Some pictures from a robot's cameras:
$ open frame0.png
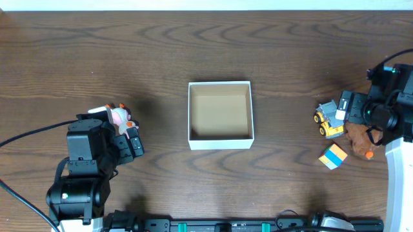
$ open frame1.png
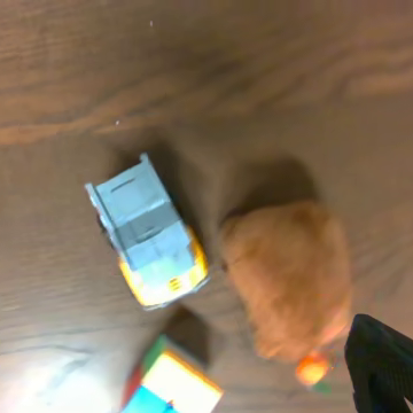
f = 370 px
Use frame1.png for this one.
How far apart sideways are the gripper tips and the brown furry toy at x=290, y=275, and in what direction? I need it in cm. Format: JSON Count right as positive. {"right_cm": 8.1}
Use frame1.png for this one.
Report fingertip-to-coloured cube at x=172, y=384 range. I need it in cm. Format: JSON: {"estimate_cm": 17.9}
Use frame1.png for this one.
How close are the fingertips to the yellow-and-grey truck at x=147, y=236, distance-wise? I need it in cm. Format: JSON {"estimate_cm": 14.4}
